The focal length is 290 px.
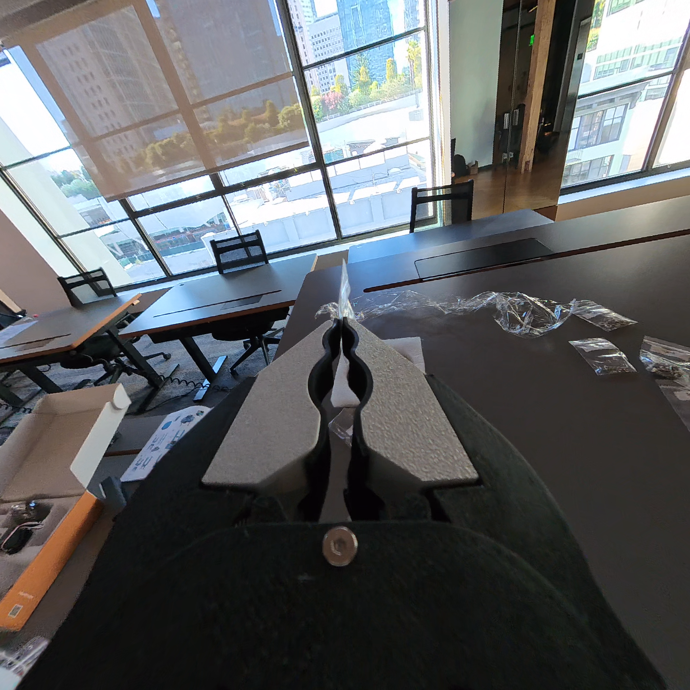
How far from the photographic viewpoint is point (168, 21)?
8.360ft

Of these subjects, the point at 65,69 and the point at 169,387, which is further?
the point at 65,69

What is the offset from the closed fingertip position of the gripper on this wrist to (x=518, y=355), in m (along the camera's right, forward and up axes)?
(0.220, 0.210, -0.027)

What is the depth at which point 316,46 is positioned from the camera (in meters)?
2.624

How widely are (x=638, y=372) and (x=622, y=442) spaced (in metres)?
0.100

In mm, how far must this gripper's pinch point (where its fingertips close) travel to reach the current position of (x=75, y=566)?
1109

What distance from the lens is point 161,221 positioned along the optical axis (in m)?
3.618

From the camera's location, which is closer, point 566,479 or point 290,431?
point 290,431

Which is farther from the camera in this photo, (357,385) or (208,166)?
(208,166)

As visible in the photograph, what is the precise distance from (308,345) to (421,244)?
1.916 m

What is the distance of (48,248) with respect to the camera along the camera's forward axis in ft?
12.141

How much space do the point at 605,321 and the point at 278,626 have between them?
484 mm

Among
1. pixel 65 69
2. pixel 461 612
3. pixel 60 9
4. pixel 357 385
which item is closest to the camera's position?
pixel 461 612

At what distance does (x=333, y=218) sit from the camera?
3.476 metres

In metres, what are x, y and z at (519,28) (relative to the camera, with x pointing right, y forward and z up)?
(1.239, 2.052, 2.243)

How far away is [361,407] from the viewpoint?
0.276 feet

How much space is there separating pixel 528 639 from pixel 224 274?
8.425 feet

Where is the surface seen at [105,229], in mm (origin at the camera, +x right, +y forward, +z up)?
(-3089, 3740, 1492)

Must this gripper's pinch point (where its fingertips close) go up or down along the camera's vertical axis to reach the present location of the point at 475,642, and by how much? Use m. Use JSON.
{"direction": "down", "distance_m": 0.055}

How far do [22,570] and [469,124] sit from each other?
345.4cm

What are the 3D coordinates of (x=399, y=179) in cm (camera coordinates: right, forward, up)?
(60.8, 325.4, 185.6)

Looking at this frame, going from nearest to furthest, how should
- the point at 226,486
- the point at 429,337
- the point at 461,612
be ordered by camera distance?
the point at 461,612 → the point at 226,486 → the point at 429,337

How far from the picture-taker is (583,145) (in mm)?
2971

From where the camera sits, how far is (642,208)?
608 mm

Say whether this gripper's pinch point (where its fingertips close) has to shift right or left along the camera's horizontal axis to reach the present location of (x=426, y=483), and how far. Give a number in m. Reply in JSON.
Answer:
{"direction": "right", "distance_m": 0.020}

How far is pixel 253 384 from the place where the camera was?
0.302 feet

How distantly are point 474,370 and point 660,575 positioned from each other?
0.703 ft
